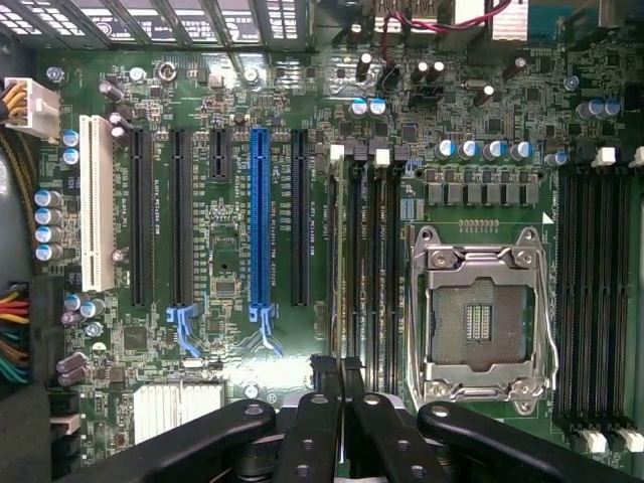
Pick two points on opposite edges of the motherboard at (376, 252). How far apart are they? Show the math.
True span ≈ 31.7 cm
Opposite edges: (37, 249), (636, 256)
Span in pixels = √((636 - 37)² + (256 - 249)²) = 599 px
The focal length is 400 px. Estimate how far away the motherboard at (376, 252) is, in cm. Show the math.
Distance from the camera = focal length × true span / span in pixels = 400 × 31.7 / 599 = 21.2 cm
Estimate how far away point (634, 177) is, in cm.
21.5
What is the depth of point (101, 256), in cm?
19.4
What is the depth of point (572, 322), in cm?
21.5
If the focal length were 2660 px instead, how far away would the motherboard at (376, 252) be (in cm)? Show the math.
Distance from the camera = focal length × true span / span in pixels = 2660 × 31.7 / 599 = 140.8 cm
